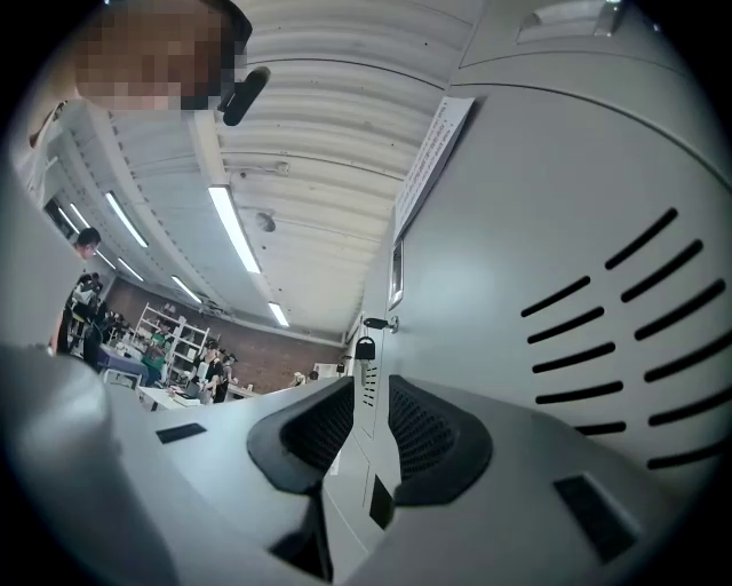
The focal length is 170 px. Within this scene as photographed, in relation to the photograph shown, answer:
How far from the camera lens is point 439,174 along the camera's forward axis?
0.547ft

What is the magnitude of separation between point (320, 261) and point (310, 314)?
1935 millimetres

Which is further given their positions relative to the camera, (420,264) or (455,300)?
(420,264)

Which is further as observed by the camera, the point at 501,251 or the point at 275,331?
the point at 275,331

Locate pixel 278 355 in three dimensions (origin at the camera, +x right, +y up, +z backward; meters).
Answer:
(-2.318, -1.680, -4.114)

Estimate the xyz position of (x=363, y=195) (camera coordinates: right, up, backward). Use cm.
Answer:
(-3.2, 84.6, -140.5)

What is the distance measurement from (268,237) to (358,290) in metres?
1.521

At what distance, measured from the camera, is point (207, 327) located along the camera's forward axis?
3.764 meters

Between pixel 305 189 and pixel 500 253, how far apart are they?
169.7 centimetres

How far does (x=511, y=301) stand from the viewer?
0.219 feet

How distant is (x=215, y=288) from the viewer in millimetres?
3338

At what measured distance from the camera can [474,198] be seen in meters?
0.104

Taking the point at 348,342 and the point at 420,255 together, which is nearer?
the point at 420,255

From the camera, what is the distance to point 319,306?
3.432 meters

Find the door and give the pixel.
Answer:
[572,228]

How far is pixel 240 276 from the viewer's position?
278.9 cm

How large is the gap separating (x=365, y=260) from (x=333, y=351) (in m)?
3.255

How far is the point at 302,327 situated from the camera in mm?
4514
